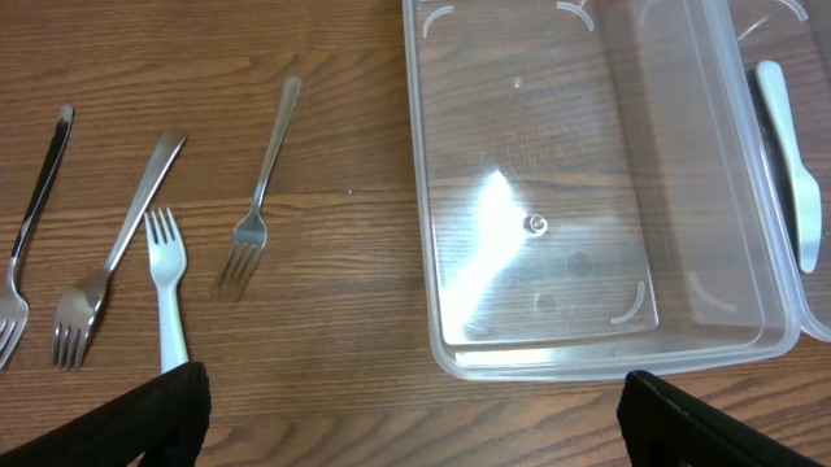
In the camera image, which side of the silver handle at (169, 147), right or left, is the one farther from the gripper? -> left
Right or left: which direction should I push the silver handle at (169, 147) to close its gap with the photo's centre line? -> right
